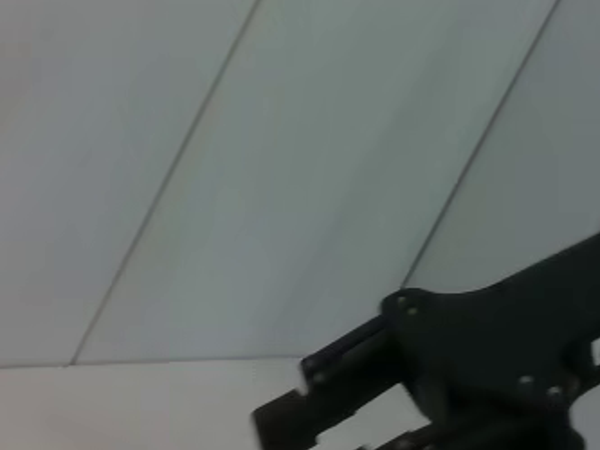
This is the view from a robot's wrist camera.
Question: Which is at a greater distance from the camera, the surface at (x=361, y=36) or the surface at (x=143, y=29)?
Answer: the surface at (x=361, y=36)

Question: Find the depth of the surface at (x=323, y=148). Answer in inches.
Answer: 28.0 inches

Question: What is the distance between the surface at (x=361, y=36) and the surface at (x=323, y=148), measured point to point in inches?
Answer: 3.1 inches

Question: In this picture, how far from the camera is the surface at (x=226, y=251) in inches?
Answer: 26.8 inches

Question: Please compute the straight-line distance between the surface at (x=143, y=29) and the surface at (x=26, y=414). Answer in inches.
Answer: 7.7 inches

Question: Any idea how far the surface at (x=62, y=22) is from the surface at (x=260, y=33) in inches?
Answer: 5.5 inches

